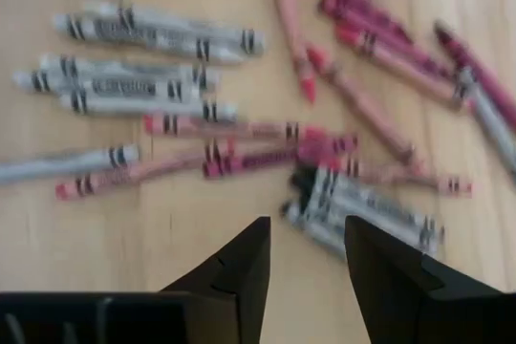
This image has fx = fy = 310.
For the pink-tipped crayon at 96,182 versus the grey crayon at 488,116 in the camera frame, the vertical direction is down.
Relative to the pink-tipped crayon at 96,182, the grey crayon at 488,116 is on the right in the image.
